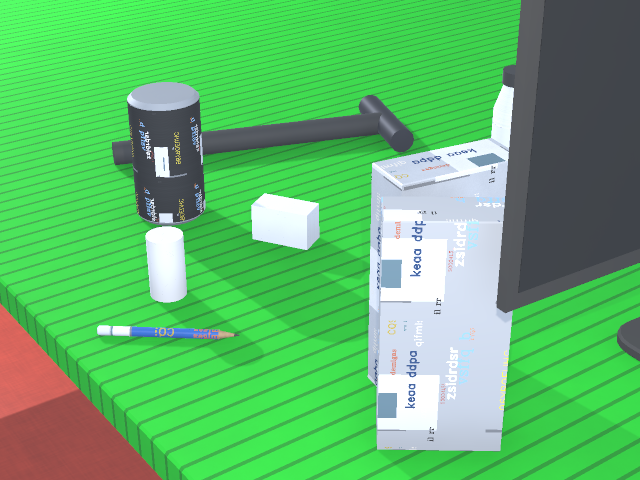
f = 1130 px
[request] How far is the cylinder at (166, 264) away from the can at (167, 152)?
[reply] As the crow flies, the cylinder at (166, 264) to the can at (167, 152) is 14.4 centimeters.
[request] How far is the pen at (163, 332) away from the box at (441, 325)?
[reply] As the crow flies, the pen at (163, 332) to the box at (441, 325) is 26.3 centimeters.
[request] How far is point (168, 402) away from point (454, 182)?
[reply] As the crow flies, point (168, 402) to point (454, 182) is 26.2 centimeters.
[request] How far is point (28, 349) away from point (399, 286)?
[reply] As the crow flies, point (28, 349) to point (399, 286) is 152.2 centimeters.
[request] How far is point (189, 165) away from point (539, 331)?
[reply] As the crow flies, point (189, 165) to point (539, 331) is 35.8 centimeters.
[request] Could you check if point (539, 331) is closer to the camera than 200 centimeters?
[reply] yes
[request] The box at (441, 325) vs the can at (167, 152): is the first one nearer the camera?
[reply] yes
